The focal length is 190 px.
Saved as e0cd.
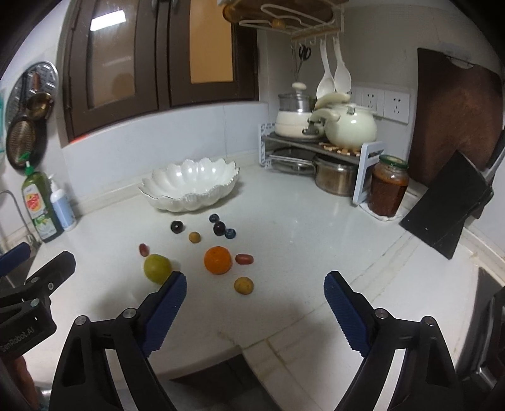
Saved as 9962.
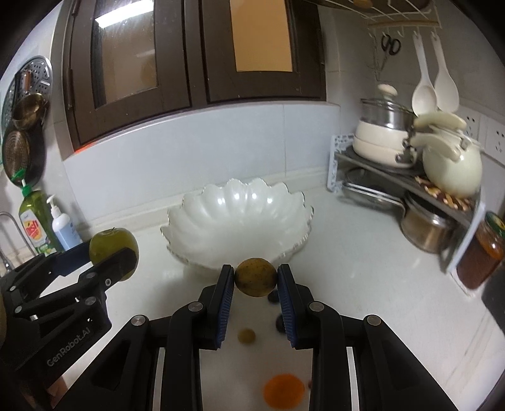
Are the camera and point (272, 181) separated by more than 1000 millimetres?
nope
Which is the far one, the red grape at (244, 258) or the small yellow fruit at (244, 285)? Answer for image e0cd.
the red grape
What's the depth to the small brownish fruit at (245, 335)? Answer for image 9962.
216 millimetres
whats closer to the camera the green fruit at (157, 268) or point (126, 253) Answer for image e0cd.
the green fruit at (157, 268)
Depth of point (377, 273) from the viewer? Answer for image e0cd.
284 millimetres
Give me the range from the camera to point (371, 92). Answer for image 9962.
456 millimetres
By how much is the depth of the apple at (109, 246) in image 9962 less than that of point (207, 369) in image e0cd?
73 millimetres
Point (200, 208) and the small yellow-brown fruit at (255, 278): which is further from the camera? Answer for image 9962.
point (200, 208)
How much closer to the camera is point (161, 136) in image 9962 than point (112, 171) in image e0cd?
127 millimetres
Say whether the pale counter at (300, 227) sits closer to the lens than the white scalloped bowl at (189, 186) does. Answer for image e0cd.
yep
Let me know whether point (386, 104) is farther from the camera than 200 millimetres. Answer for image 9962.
yep
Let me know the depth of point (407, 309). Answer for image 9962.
216 millimetres
